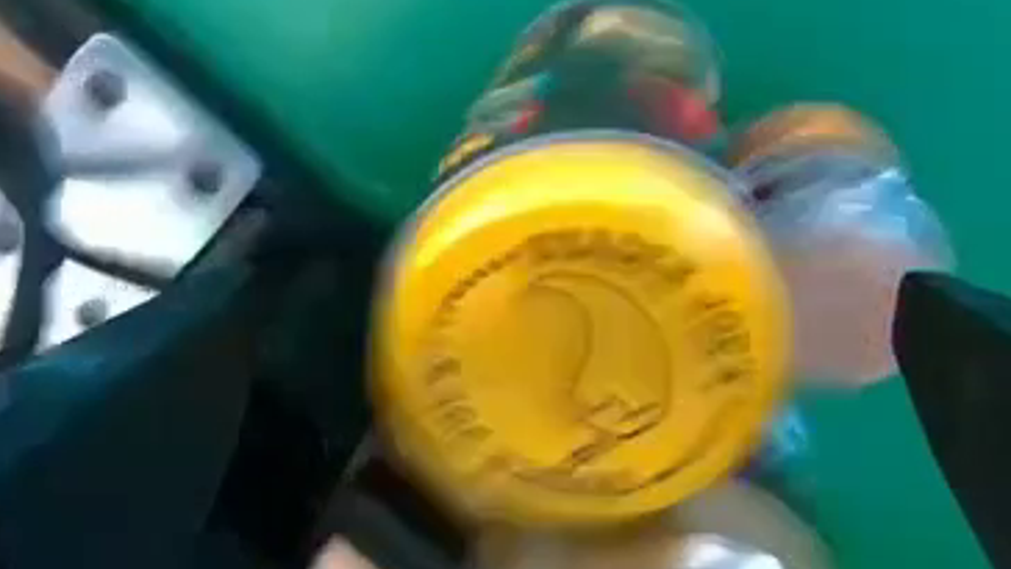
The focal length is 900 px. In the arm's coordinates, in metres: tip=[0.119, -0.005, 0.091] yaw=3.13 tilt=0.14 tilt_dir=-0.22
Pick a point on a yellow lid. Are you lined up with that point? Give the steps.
Yellow lid: at (581, 306)
Going straight down, the gripper lands at: (552, 310)
Offset right in the picture ~ 0.004 m
Offset up in the picture ~ 0.002 m
Picture right, in the arm's axes = (cos(yaw), sin(yaw)) = (cos(3.13), sin(3.13)) = (-1.000, 0.012)
Picture up, in the arm's axes = (-sin(yaw), cos(yaw)) = (-0.012, -1.000)
Move = offset right * picture right + offset up * picture up = 0.004 * (-1.000, 0.012) + 0.002 * (-0.012, -1.000) = (-0.004, -0.002) m
Goal = tip + move = (0.119, -0.005) + (-0.004, -0.002) = (0.115, -0.007) m
Distance to move = sqrt((-0.004)**2 + (-0.002)**2) = 0.004 m
Lined up (within 0.02 m)? 0.004 < 0.02, so yes
